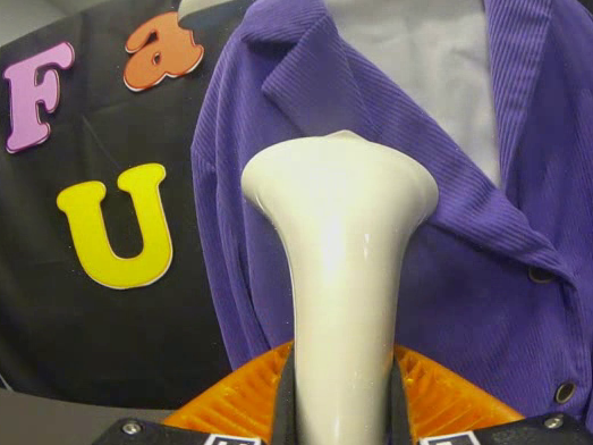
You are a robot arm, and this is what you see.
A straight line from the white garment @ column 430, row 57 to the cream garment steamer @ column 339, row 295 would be 215 mm long.
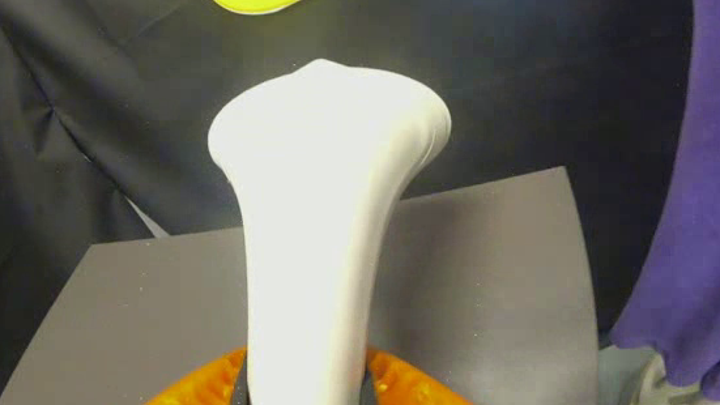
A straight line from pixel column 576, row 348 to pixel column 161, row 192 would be 908 mm long.
